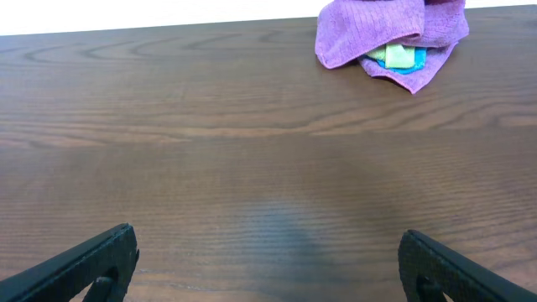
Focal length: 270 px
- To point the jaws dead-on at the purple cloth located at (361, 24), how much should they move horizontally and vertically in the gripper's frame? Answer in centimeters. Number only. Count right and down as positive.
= [13, -7]
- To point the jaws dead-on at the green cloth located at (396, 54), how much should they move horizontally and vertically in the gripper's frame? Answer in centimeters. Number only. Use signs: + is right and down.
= [18, -4]
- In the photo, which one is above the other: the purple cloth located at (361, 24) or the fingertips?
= the purple cloth located at (361, 24)
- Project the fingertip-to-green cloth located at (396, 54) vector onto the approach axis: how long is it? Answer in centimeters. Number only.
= 32
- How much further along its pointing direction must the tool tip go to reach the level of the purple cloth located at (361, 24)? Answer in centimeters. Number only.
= 36
